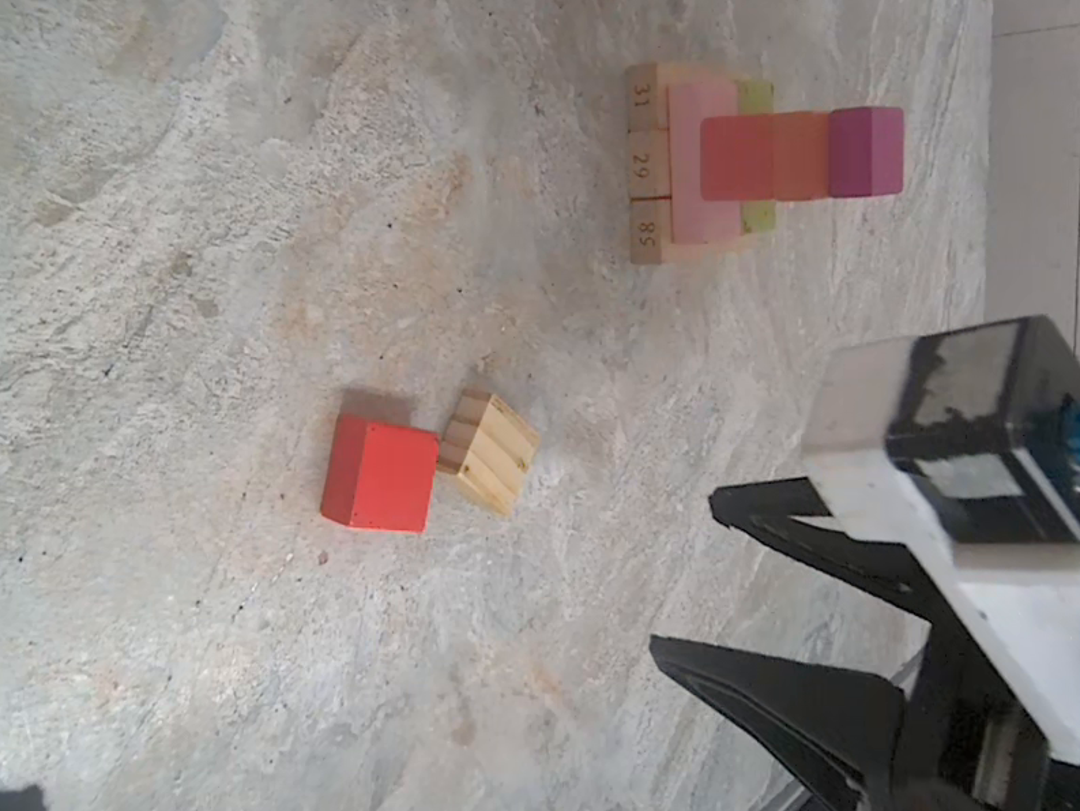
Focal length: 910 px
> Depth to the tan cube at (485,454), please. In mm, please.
310mm
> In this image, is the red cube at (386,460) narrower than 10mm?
No
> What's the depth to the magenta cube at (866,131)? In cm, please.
35.3cm
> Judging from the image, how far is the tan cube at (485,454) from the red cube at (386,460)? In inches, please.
1.8in
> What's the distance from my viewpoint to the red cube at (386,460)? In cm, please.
27.5cm
